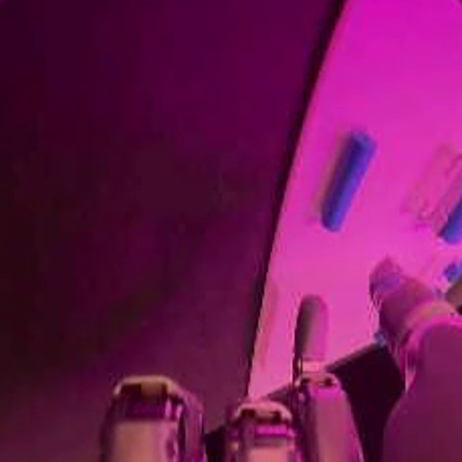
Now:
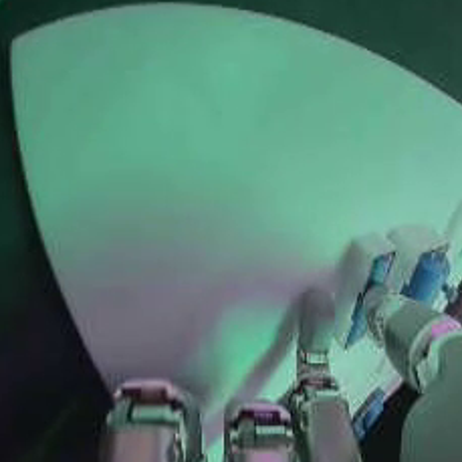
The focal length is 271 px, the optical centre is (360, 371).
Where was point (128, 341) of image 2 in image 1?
[325, 106]
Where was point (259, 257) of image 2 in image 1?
[401, 109]
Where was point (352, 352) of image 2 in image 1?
[411, 233]
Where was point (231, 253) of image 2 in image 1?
[392, 96]
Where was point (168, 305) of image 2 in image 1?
[353, 101]
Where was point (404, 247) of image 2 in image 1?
out of view
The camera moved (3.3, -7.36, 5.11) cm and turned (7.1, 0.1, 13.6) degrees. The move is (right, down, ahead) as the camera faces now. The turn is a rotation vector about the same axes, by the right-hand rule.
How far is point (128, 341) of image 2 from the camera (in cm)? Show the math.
Match in image 1: (325, 106)
Lens distortion: too large to triangulate
Depth by eye ≈ 6.5 cm
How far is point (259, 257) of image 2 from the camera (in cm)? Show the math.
Match in image 1: (401, 109)
Lens distortion: too large to triangulate
Depth by eye ≈ 9.1 cm
